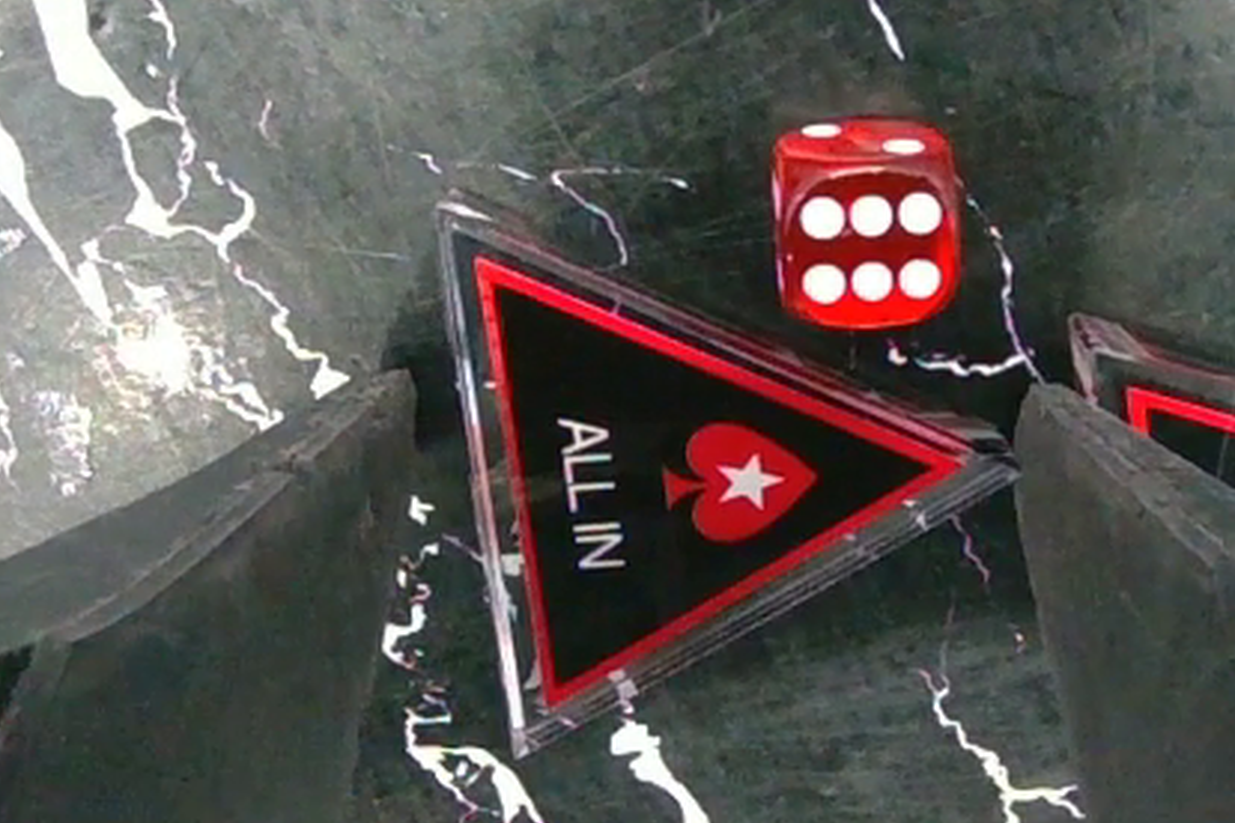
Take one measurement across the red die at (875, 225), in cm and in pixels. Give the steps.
Actual size: about 1.7 cm
Endpoints: (777, 225), (956, 225)
Size in pixels = 956 - 777 = 179 px
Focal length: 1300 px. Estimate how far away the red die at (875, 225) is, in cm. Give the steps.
Depth = focal length * actual size / size in pixels = 1300 * 1.7 / 179 = 12.3 cm
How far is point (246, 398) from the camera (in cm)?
15.0
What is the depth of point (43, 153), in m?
0.140
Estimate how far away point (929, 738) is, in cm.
16.8
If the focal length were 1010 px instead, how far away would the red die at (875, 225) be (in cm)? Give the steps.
Depth = focal length * actual size / size in pixels = 1010 * 1.7 / 179 = 9.6 cm
